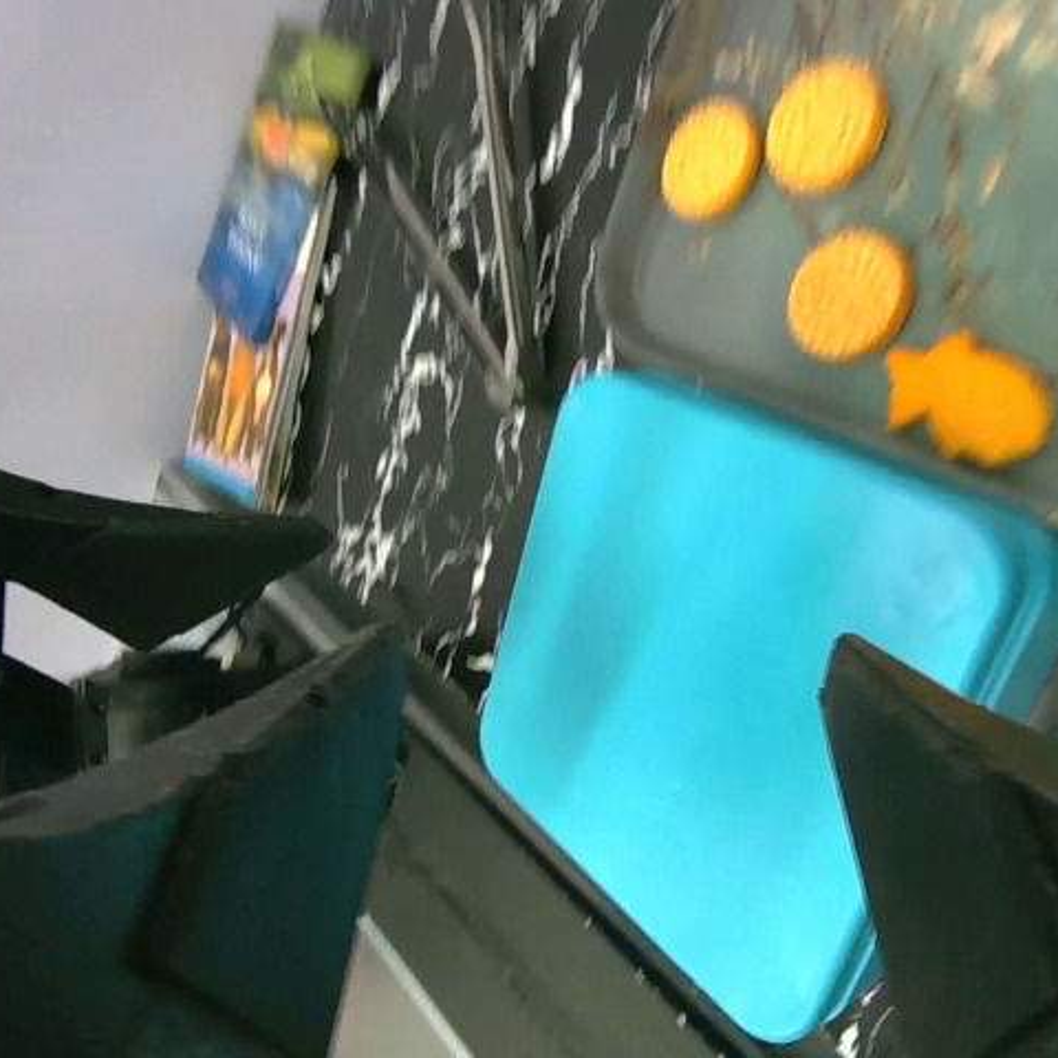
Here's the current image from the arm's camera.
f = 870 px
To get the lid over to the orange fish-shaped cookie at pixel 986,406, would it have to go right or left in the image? Right.
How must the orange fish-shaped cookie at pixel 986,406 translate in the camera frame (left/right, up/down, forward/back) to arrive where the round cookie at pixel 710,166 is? 3.2 inches left, 4.5 inches up, 3.2 inches forward.
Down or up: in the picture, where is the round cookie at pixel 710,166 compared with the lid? Up.
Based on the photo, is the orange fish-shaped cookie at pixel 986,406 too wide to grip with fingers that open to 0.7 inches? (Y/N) Y.
